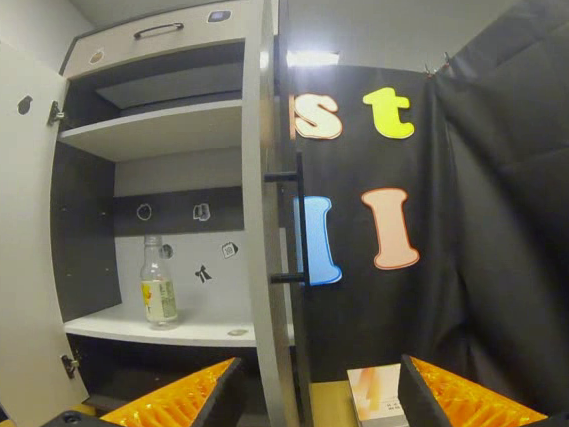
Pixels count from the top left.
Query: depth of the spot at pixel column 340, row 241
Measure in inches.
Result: 39.7 inches
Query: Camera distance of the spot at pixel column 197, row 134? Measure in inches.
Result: 28.0 inches
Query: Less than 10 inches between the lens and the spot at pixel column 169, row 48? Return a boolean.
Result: False
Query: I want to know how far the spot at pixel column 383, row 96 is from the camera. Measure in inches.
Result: 46.9 inches
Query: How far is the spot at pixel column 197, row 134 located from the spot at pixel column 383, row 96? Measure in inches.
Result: 33.2 inches
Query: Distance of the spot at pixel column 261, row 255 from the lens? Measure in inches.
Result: 9.9 inches
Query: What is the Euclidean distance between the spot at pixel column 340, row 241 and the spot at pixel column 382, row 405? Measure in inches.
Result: 23.4 inches
